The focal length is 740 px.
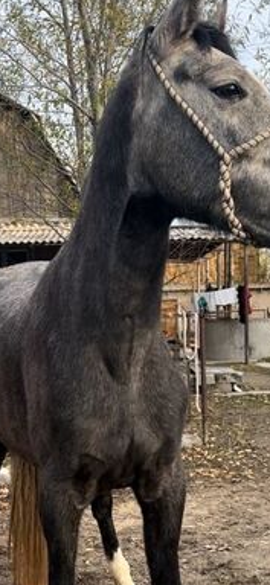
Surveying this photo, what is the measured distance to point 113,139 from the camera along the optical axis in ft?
7.85

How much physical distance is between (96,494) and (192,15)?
5.13 ft

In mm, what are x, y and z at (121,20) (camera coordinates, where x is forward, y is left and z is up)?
(7143, 124, 2487)

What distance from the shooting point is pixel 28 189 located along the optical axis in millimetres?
9034

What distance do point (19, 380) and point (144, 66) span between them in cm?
144

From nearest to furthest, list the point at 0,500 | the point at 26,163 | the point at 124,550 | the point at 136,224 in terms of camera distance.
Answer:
the point at 136,224 → the point at 124,550 → the point at 0,500 → the point at 26,163

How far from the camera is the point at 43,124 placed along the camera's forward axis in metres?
7.72

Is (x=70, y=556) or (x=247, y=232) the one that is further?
(x=70, y=556)

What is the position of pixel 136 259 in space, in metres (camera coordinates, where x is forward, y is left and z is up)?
(2.39, -0.01, 0.10)

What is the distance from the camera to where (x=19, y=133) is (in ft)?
27.1

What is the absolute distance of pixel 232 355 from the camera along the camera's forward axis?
18.8m

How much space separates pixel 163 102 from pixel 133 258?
488 millimetres

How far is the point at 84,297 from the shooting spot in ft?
8.19

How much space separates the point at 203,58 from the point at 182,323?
10.5m

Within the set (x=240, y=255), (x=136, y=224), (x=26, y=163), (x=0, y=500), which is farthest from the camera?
(x=240, y=255)

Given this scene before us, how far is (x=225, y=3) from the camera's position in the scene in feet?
8.02

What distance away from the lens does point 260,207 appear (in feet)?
6.38

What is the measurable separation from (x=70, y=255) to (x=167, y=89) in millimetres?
742

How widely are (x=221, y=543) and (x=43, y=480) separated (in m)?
3.00

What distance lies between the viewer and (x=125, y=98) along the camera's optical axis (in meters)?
2.35

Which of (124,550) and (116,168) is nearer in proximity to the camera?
(116,168)

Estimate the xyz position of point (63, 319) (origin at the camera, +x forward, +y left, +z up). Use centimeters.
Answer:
(258, 25, -9)

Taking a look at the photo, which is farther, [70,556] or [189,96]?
[70,556]
